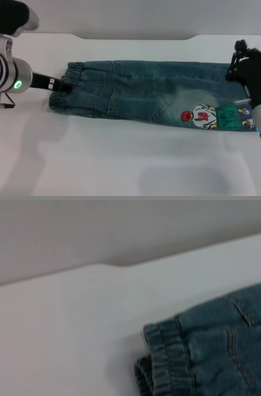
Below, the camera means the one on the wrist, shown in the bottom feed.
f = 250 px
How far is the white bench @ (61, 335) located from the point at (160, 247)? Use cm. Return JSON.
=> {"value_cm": 23.3}
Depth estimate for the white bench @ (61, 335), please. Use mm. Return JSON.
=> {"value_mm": 341}
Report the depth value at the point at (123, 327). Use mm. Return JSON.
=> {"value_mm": 340}
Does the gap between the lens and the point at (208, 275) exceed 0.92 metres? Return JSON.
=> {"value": false}
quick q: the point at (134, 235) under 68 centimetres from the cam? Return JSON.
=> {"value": true}
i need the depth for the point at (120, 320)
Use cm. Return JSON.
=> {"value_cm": 34.7}
